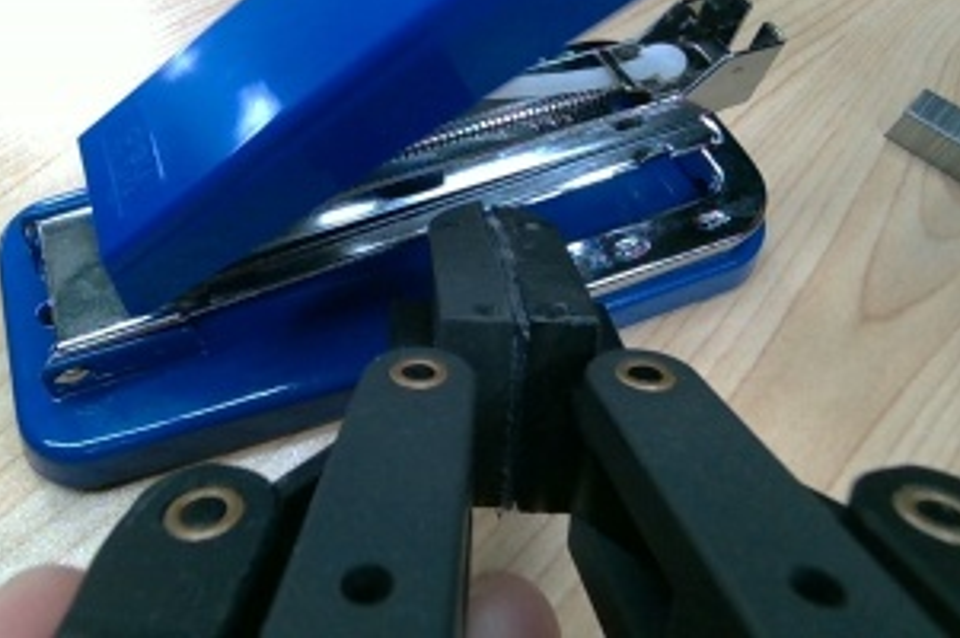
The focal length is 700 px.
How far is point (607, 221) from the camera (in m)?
0.123
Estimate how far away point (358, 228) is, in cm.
10.8
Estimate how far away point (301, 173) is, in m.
0.085
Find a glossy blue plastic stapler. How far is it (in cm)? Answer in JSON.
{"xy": [381, 100], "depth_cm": 8.0}
